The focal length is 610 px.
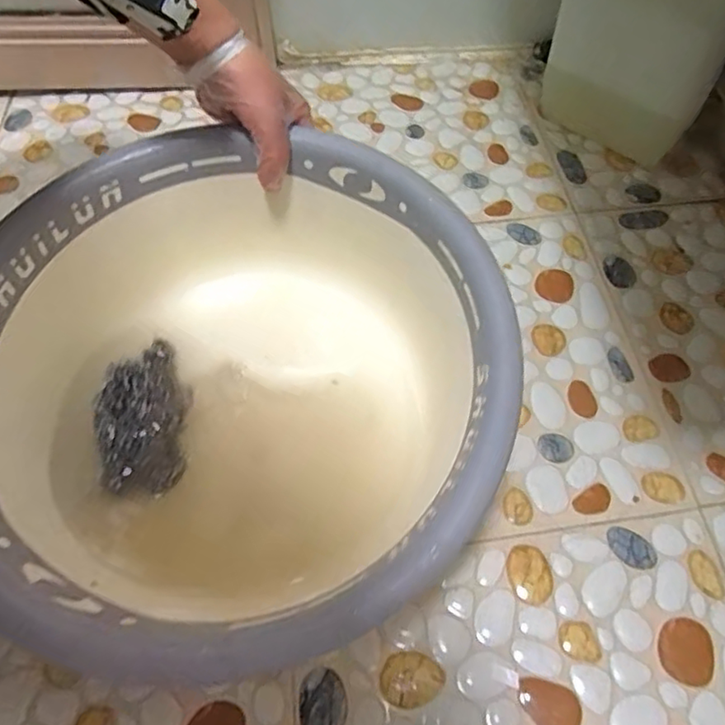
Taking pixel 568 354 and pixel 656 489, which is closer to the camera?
pixel 656 489

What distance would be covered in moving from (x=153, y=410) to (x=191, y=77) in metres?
0.23

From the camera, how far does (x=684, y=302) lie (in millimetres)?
529

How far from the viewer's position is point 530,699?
15.36 inches

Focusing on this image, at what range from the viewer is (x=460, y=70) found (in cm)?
69.8

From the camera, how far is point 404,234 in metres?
0.45

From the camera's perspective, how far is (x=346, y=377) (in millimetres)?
480

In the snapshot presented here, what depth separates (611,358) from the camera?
1.647 feet

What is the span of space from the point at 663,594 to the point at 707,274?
299 millimetres

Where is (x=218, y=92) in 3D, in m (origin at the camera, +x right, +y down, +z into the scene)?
(-0.098, -0.186, 0.408)

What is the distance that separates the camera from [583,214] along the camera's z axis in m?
0.58

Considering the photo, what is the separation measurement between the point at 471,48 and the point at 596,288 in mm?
374

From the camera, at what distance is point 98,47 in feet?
2.11

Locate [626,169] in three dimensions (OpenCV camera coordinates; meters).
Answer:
(0.283, -0.207, 0.611)

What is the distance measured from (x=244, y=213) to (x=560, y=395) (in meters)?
0.30

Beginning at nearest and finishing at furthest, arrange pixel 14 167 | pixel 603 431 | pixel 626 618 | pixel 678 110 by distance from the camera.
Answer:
pixel 626 618 → pixel 603 431 → pixel 678 110 → pixel 14 167

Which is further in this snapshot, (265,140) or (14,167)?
(14,167)

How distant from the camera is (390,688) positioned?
39.6 centimetres

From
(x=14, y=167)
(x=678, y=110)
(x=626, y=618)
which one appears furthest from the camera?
(x=14, y=167)

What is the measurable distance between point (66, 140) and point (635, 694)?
0.72m

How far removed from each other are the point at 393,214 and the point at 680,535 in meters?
0.31

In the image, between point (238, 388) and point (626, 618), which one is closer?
point (626, 618)

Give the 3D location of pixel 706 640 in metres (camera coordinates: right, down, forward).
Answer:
(0.226, 0.181, 0.400)
